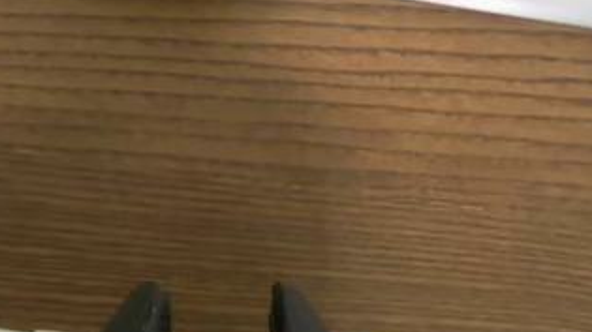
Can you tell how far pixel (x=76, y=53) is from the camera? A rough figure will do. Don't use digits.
nine inches
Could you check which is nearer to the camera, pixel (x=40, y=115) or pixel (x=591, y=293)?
pixel (x=40, y=115)
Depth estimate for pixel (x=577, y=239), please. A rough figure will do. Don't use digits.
ten inches
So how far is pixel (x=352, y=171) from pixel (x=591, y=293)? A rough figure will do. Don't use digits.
four inches
